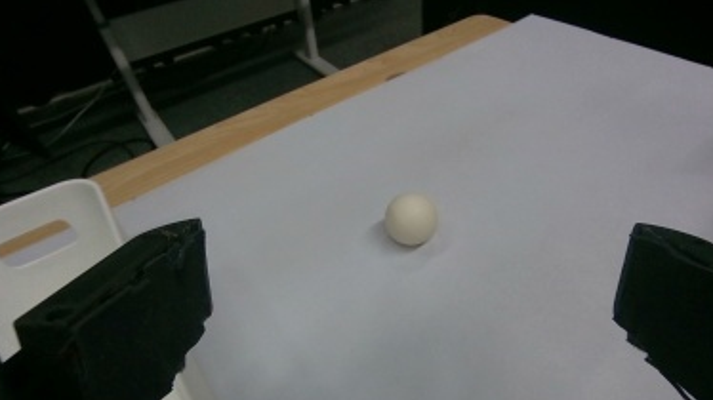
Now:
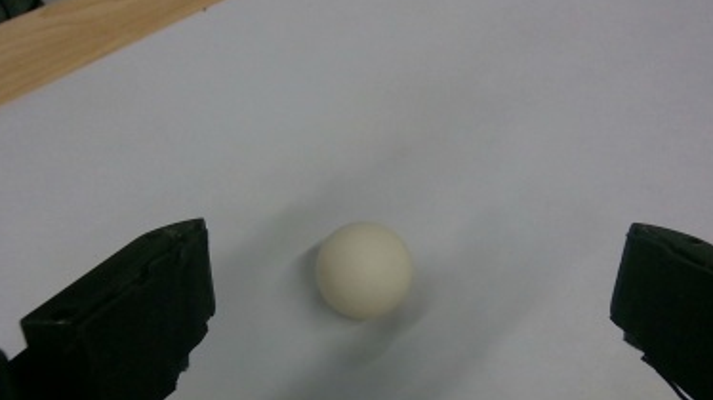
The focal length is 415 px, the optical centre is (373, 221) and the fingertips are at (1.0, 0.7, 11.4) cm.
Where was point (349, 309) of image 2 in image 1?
[399, 236]
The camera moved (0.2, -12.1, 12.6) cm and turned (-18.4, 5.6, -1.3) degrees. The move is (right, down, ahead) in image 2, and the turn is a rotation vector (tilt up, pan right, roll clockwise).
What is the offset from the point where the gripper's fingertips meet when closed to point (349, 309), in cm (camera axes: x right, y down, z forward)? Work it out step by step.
In image 1: (399, 236)
Lens distortion: small
Without the rotation = (399, 236) rotated by (18.4, -5.6, 1.3) degrees = (359, 100)
Disparity in y = 100 - 309 = -209 px
Pixels from centre = 100 - 221 = -121 px
Depth = (focal length · move down - pixels from centre · move ahead) / disparity = (415 · (-12.1) - (-121) · 12.6) / (-209) = (-5021.5 - (-1524.6)) / (-209) = -3496.9 / (-209) = 16.7 cm
Right of the camera = (x - centre x) · depth / focal length = (349 - 373) · 16.7 / 415 = -1.0 cm
Down from the camera = (y - centre y) · depth / focal length = (309 - 221) · 16.7 / 415 = 3.5 cm
From the fingertips = (right, down, depth) - fingertips = (-1.0, 3.5, 16.7) - (1.0, 0.7, 11.4) = (-2.0, 2.8, 5.3) cm
Would closing now pinch that exact spot? no
